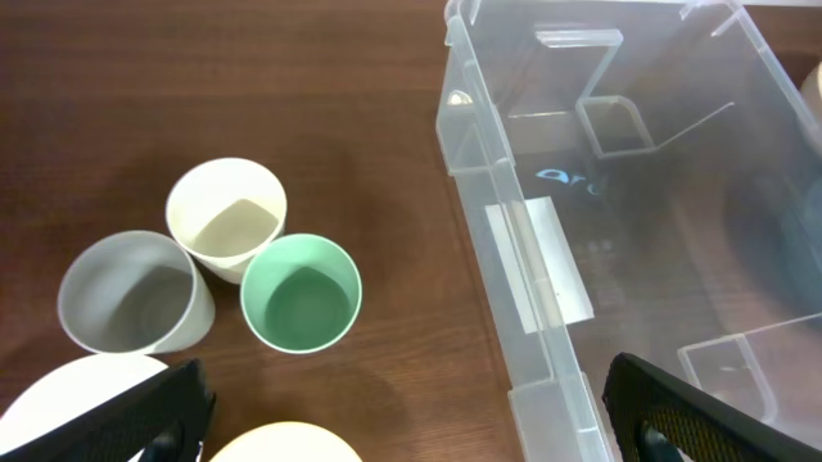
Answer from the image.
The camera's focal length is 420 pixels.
<question>To move the white cup at (226, 203) farther from the frame's centre, would a left or right pan of the camera help?</question>
<answer>right</answer>
<question>If you cropped rows off the bottom of the photo one at a time, which of the white cup at (226, 203) or the green cup at (301, 289) would disappear first?</question>
<answer>the green cup</answer>
